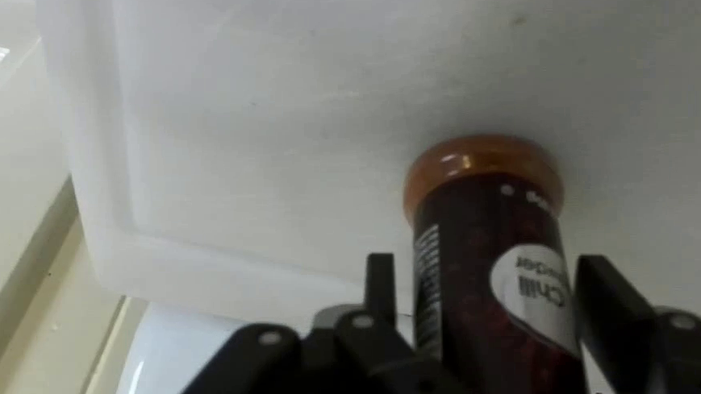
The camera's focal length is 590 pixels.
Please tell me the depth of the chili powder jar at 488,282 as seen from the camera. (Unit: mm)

148

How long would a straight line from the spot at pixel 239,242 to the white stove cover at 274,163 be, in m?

0.049

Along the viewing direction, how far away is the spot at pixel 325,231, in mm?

222

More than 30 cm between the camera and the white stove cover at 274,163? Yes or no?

No

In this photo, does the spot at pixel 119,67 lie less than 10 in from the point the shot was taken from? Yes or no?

Yes

